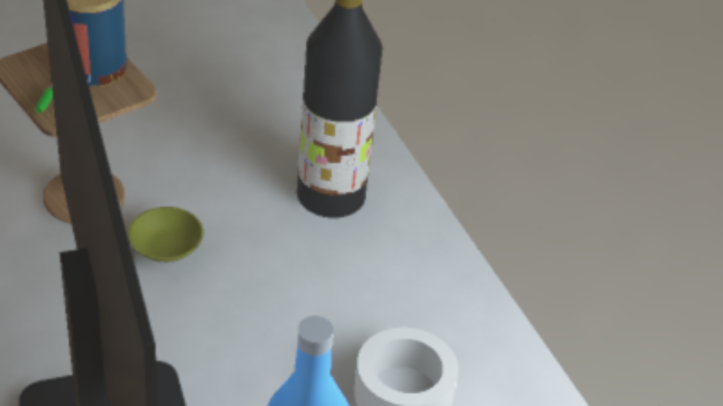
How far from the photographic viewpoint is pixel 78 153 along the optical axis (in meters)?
1.137

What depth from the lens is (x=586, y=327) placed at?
2532mm

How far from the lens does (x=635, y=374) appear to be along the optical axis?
2456 millimetres

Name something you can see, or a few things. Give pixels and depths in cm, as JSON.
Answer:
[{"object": "can", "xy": [98, 26], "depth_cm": 144.3}, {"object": "bowl", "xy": [165, 234], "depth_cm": 159.9}]

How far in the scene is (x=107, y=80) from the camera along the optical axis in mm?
1498

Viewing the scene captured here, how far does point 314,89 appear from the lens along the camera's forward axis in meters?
1.527

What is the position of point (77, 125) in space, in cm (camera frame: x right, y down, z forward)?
(-23.8, -6.4, 111.0)

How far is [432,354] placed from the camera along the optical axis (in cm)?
145.0

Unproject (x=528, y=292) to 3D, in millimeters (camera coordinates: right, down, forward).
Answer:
(324, 175, 2585)

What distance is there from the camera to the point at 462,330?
1531 millimetres

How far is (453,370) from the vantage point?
1424 millimetres
